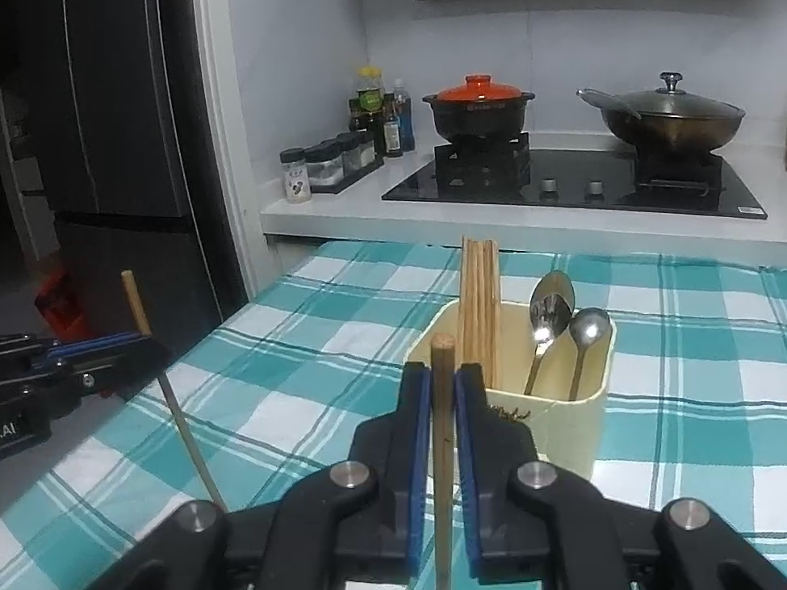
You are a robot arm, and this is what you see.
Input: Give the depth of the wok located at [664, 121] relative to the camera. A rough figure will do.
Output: 819 millimeters
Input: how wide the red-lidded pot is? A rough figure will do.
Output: 200 millimeters
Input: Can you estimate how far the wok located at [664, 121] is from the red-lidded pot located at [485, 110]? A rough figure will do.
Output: 366 millimeters
